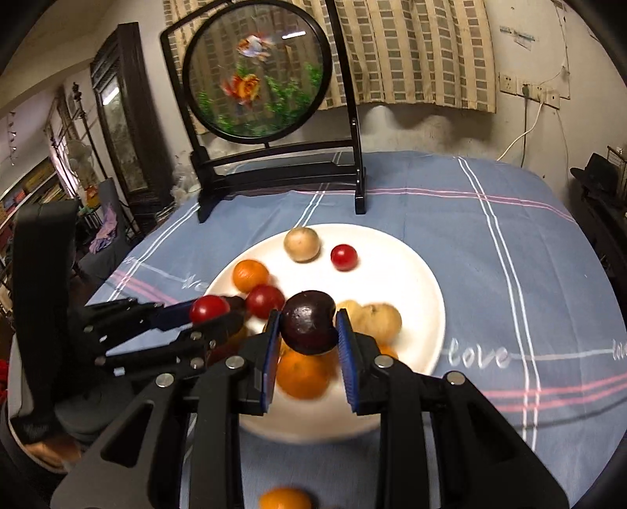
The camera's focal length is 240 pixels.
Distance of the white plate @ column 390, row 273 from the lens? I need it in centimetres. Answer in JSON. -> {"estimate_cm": 26.0}
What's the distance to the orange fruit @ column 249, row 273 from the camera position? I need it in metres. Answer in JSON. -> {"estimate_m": 0.263}
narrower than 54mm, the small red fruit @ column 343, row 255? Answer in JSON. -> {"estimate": true}
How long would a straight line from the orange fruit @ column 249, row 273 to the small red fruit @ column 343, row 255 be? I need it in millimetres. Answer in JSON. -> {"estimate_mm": 108}
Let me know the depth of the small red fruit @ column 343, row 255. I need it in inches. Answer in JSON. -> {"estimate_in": 10.8}
